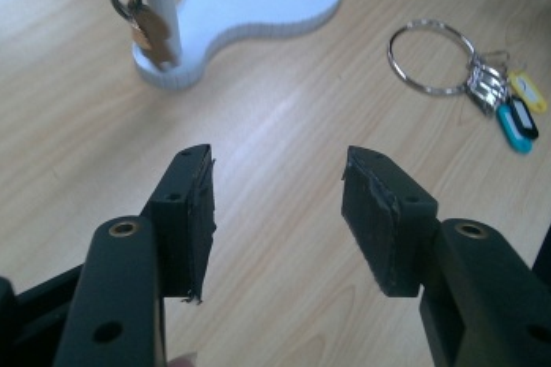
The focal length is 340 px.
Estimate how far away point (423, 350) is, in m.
0.224
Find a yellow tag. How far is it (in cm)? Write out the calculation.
Position in the image: (523, 86)
Edge pixels: (511, 71), (543, 111)
Apparent size = √((543 - 511)² + (111 - 71)²) = 51 px
Actual size ≈ 4.7 cm
Distance = focal length · actual size / apparent size = 340 · 4.7 / 51 = 31.3 cm
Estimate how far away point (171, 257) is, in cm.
8.2
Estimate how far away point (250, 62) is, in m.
0.301
